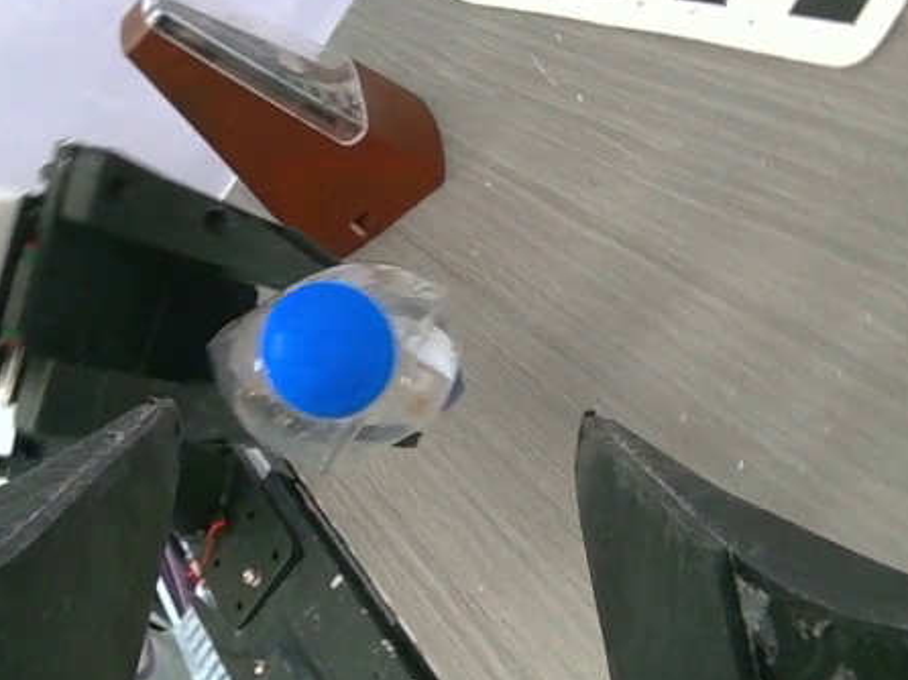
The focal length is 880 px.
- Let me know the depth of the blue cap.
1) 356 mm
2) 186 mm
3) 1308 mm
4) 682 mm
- 2)
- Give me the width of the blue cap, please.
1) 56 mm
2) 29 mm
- 2)
